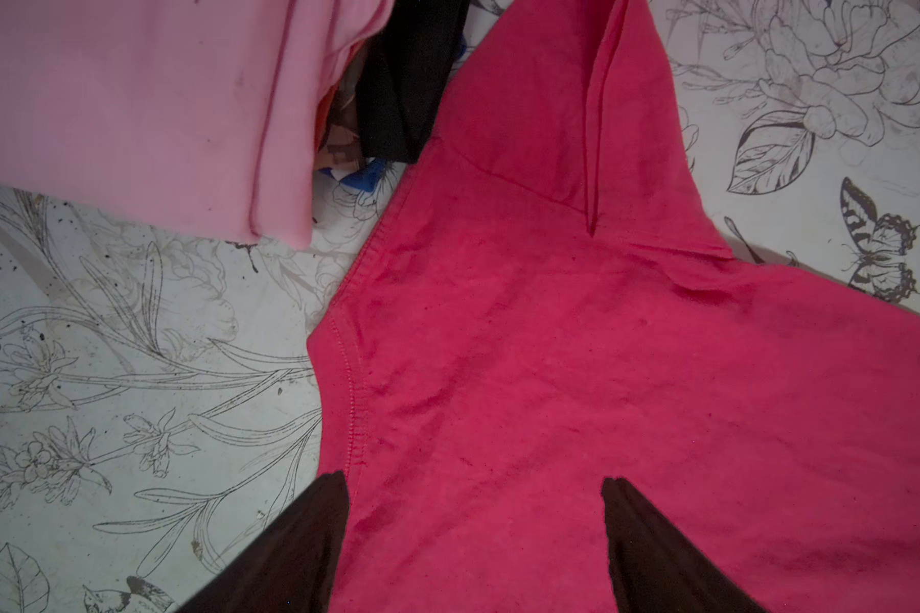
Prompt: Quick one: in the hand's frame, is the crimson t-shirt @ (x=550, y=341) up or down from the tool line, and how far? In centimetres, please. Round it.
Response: Down 3 centimetres

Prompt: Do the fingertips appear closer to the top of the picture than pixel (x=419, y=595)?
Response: Yes

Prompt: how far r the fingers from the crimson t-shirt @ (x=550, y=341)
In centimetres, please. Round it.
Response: 13 centimetres

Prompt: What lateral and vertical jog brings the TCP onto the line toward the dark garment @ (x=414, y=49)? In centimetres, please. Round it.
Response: Left 3 centimetres, up 12 centimetres

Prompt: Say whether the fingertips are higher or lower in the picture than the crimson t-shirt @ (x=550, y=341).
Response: Lower

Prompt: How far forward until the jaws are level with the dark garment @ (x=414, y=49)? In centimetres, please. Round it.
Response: 16 centimetres

